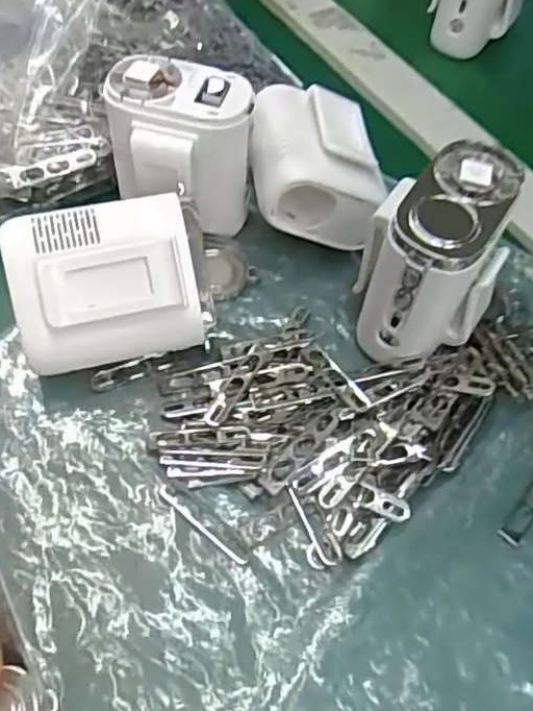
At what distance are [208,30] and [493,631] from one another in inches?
13.42

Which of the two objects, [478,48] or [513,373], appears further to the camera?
[478,48]

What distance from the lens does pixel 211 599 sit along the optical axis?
0.25m

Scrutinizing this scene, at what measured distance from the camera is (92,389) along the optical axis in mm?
287

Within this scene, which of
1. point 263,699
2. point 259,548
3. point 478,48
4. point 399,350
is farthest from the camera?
point 478,48

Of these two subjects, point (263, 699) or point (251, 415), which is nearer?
point (263, 699)

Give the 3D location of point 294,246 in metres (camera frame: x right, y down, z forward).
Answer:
(0.014, -0.057, 0.338)

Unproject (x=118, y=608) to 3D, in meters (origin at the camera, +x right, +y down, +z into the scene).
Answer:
(-0.054, 0.092, 0.240)

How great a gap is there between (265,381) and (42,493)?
10.3 centimetres

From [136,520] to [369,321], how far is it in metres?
0.13

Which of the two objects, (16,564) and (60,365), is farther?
(60,365)

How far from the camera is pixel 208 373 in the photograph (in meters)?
0.29

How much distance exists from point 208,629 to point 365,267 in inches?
6.39

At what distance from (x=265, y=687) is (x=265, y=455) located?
0.08 meters

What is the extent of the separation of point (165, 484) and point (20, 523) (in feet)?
0.19

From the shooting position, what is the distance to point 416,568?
25.2cm

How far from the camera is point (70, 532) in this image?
0.830 feet

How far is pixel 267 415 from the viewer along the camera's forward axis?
27.8cm

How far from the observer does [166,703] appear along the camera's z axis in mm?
224

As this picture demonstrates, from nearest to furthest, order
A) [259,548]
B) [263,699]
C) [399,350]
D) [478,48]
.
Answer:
[263,699] < [259,548] < [399,350] < [478,48]

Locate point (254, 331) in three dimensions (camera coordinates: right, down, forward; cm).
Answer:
(-0.6, -1.2, 31.1)

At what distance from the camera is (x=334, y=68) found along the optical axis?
436 millimetres

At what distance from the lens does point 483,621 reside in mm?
248
